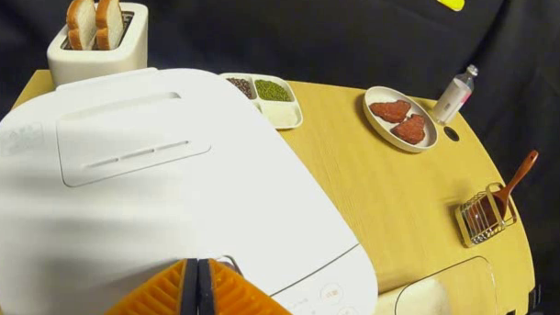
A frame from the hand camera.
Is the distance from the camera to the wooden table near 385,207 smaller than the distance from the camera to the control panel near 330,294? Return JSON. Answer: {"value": false}
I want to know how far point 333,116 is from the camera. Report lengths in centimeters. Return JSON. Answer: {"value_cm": 61.9}
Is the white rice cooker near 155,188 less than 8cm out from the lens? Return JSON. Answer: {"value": false}
